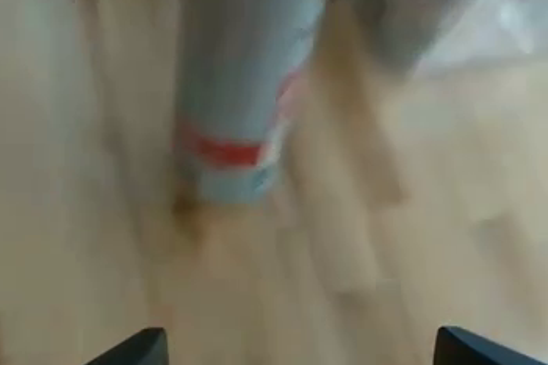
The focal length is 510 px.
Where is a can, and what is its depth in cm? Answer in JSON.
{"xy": [248, 16], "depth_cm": 18.9}
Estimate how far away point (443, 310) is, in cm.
31.2
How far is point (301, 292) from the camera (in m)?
0.286
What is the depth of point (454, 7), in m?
0.329
